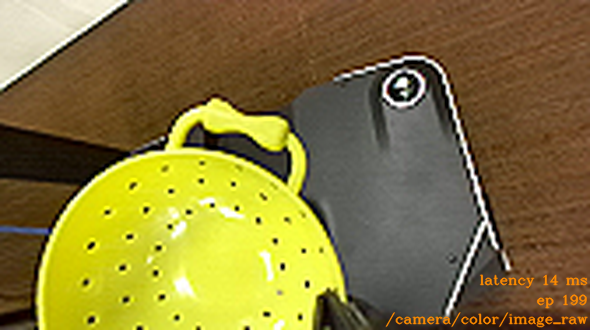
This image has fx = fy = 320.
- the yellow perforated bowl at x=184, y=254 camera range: 14.7 cm
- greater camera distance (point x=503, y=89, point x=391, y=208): Point x=503, y=89
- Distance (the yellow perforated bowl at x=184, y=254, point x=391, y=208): 32.2 cm
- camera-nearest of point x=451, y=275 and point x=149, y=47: Point x=451, y=275
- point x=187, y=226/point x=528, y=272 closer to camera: Point x=187, y=226
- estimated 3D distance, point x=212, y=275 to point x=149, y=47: 104.4 cm
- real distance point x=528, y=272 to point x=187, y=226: 59.2 cm
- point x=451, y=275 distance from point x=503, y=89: 42.6 cm
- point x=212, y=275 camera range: 14.4 cm
